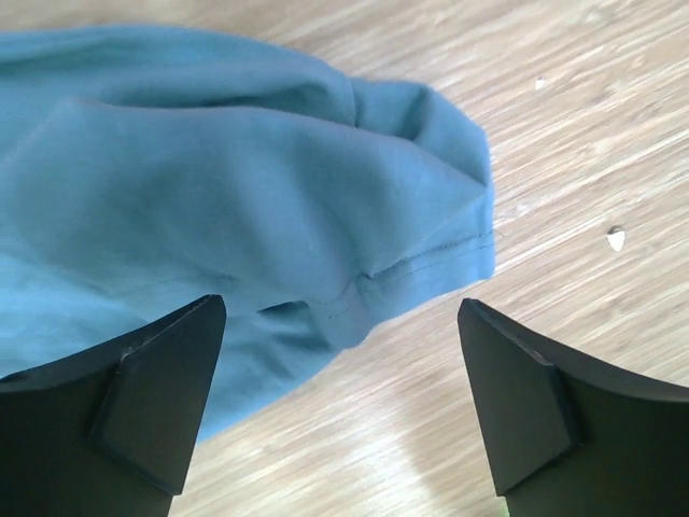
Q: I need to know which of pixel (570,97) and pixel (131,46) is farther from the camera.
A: Pixel (570,97)
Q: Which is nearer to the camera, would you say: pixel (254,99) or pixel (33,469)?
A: Pixel (33,469)
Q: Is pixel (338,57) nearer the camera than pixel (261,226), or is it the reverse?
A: Pixel (261,226)
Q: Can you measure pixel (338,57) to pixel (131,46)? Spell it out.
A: Seven centimetres
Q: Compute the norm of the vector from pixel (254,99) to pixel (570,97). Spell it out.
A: Fourteen centimetres
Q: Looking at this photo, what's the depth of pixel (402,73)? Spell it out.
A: Seventeen centimetres
